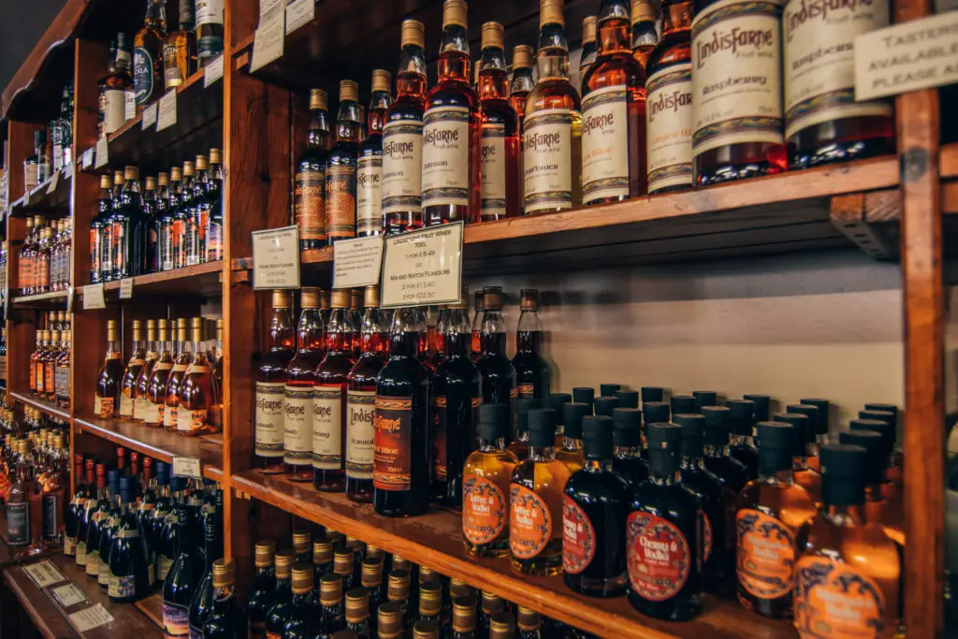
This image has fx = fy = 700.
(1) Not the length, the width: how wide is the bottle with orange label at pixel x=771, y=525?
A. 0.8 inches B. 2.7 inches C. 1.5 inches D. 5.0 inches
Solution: B
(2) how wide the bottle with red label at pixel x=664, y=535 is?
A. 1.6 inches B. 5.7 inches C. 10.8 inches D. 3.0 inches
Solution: D
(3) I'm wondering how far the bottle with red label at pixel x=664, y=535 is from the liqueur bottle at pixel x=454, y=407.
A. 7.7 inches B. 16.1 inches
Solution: B
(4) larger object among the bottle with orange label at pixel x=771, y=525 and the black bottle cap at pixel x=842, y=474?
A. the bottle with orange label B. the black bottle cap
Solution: A
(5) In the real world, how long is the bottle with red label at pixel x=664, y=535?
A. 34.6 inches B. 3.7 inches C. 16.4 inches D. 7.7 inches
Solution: D
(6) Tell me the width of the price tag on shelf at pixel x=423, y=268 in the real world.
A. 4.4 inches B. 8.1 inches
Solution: A
